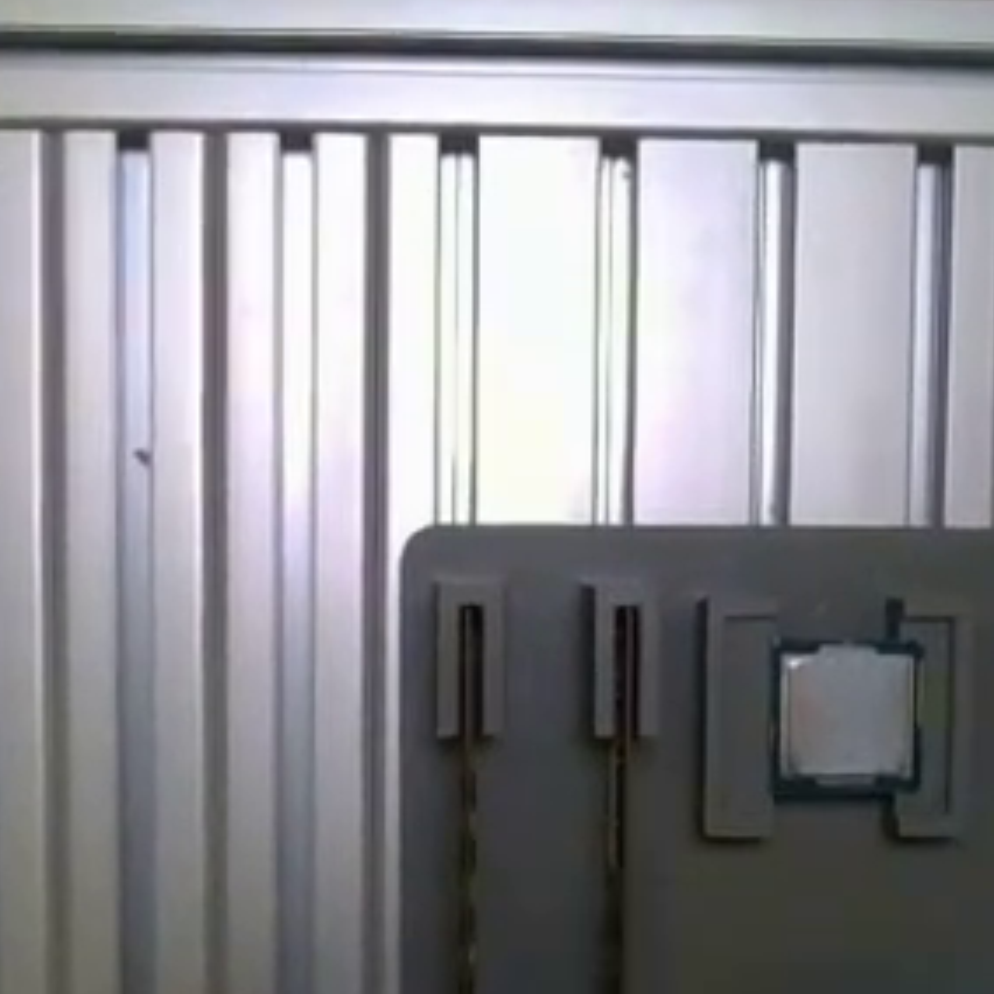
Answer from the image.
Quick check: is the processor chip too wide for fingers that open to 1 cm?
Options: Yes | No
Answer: Yes
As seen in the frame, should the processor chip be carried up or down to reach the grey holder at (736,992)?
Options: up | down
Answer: down
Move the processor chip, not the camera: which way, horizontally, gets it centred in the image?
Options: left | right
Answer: left
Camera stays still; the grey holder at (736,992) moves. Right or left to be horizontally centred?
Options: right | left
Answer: left
